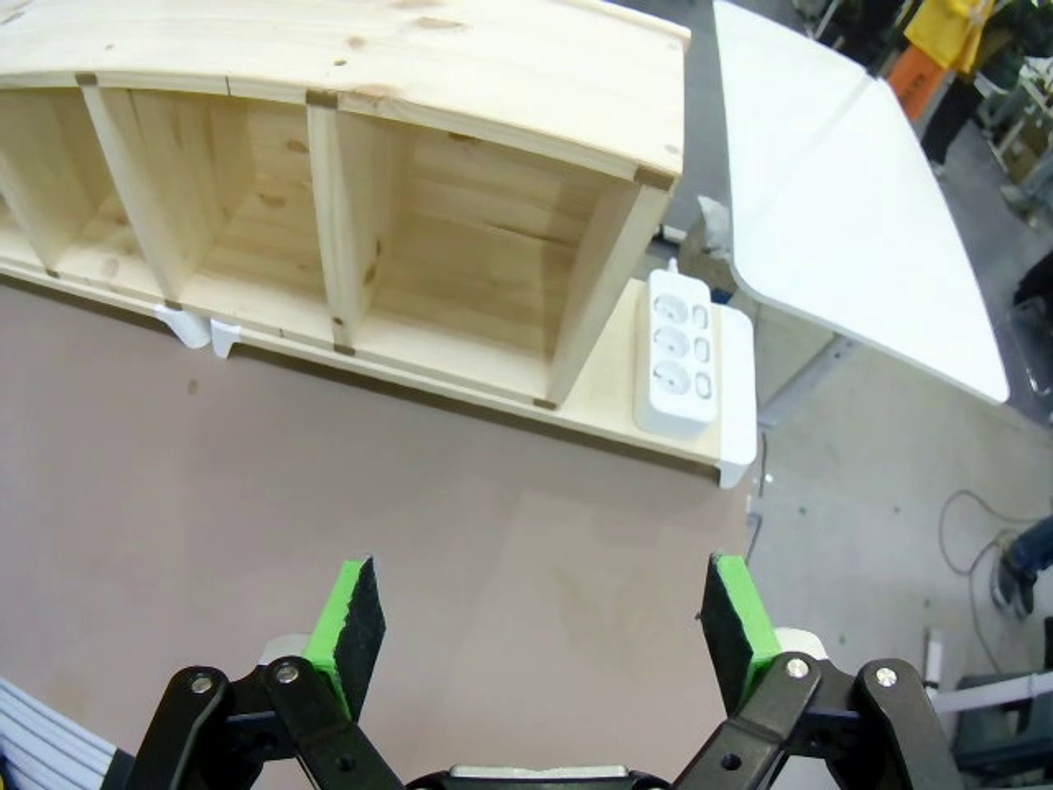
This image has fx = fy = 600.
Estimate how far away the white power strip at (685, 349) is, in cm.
60.8
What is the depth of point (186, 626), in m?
0.439
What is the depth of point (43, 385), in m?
0.500
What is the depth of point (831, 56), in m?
1.357
